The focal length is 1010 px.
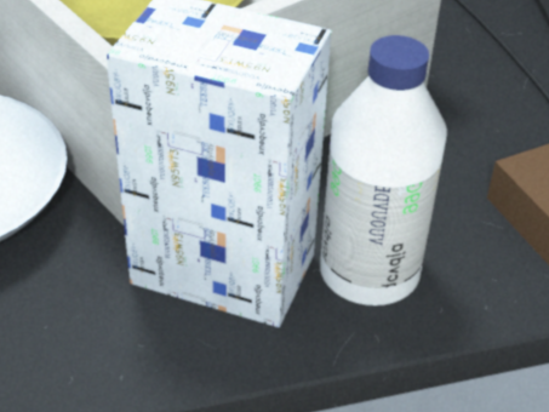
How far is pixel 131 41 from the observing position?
1.644 feet

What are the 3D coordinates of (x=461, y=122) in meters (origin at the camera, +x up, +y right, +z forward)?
(0.060, 0.134, 0.728)

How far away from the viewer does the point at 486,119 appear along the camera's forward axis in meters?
0.732

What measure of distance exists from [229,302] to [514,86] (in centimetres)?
30.9

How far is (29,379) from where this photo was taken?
553 millimetres

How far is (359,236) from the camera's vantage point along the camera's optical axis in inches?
22.19

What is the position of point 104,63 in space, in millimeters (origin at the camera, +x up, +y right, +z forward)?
(78, -93, 563)

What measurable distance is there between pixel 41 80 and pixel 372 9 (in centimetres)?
21.8

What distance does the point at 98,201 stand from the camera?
657 mm

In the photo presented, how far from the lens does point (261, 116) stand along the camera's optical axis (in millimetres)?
484

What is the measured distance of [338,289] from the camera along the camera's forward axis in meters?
0.601

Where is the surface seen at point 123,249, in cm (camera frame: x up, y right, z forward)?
(-2.7, -9.3, 62.7)

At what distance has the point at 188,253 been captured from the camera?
0.569 m

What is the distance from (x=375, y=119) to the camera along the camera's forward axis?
1.708ft
